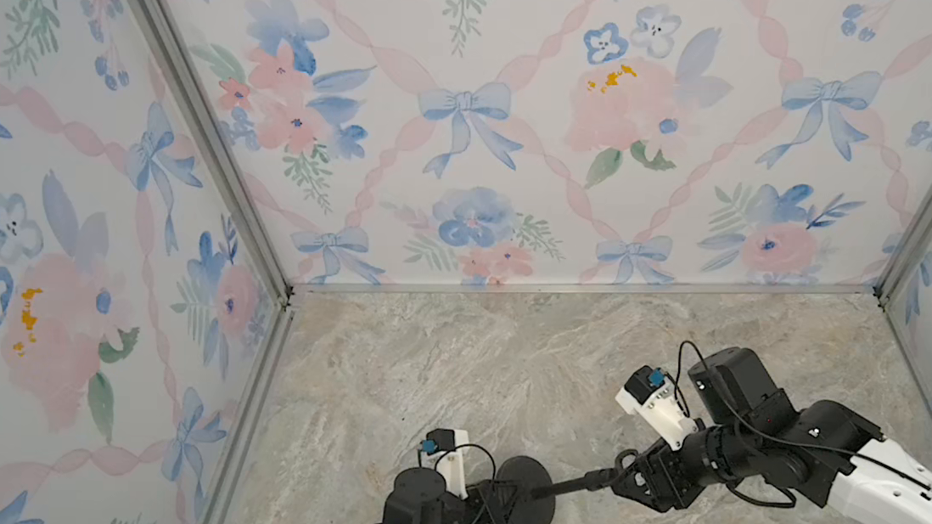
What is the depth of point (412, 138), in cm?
102.3
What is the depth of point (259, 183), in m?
1.080
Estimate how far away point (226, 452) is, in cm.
106.3
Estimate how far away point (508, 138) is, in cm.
102.6
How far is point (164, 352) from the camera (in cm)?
90.1
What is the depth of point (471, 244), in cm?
118.8
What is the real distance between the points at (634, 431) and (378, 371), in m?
0.454
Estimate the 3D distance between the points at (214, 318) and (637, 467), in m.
0.763
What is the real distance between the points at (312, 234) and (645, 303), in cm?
63.5
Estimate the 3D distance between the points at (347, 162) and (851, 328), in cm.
94.7
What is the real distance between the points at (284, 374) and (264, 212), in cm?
29.1
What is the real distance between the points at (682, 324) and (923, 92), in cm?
51.8
